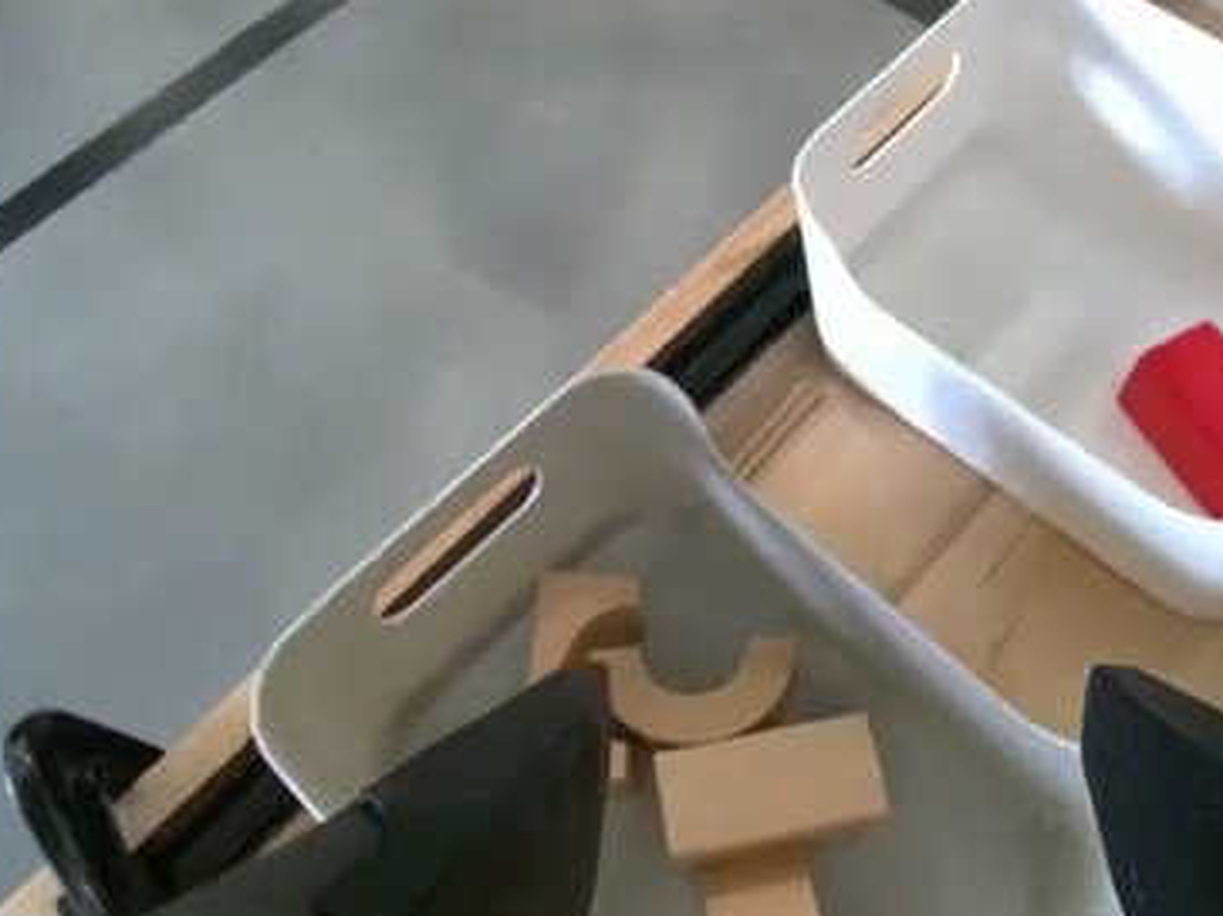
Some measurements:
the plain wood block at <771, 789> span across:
3.1 centimetres
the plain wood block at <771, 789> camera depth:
30.5 centimetres
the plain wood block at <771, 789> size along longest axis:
6.1 centimetres
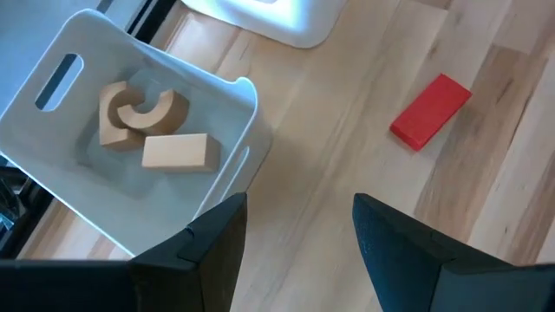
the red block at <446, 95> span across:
3.0 centimetres
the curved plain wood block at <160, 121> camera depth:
26.1 centimetres
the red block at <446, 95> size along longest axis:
6.3 centimetres
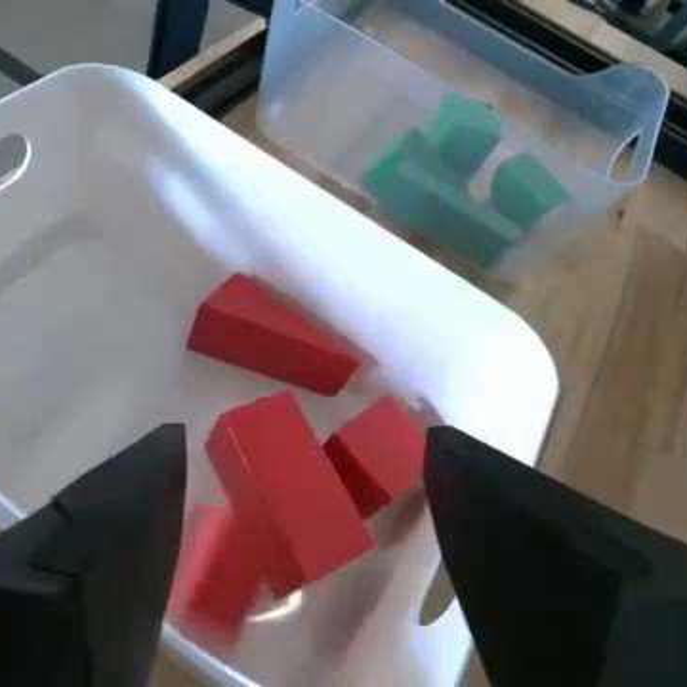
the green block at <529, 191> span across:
3.0 centimetres
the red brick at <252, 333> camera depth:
24.1 centimetres
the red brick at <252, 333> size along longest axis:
6.4 centimetres
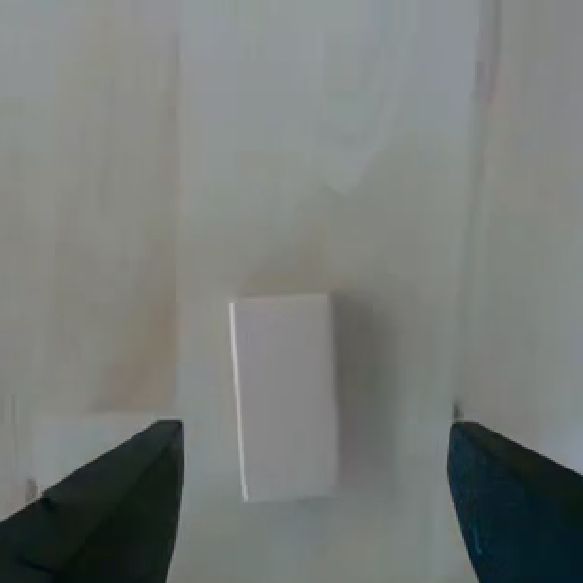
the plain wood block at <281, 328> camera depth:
18.4 centimetres
